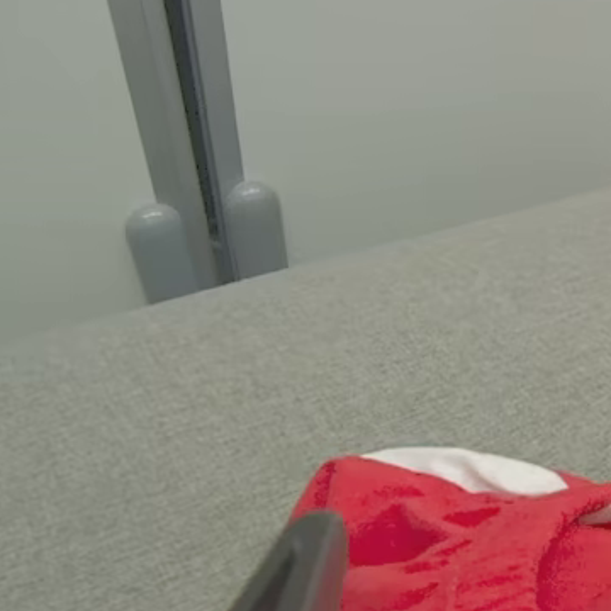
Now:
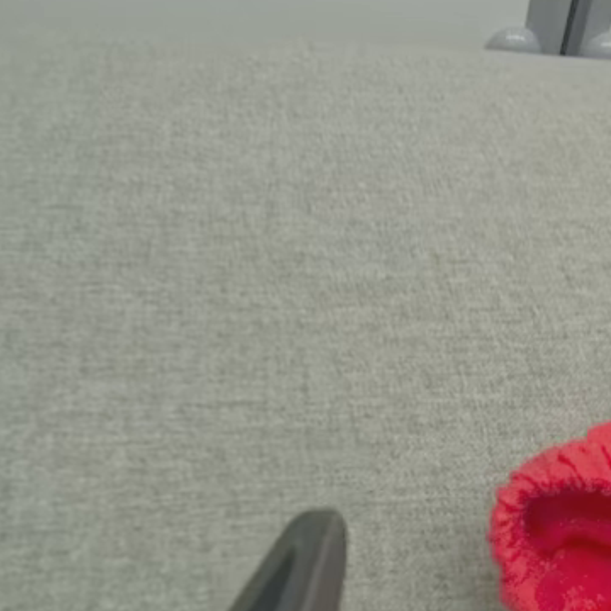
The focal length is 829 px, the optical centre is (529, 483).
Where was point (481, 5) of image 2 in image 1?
[102, 202]
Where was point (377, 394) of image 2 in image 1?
out of view
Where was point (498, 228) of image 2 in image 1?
out of view
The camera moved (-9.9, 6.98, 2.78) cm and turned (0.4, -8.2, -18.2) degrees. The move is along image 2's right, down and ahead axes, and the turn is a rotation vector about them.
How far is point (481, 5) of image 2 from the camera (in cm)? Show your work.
Same point in image 1: (102, 202)
Lens distortion: too large to triangulate
Depth ≈ 54.3 cm
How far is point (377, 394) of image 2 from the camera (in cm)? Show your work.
Same point in image 1: out of view, so can't triangulate
Depth ≈ 17.4 cm
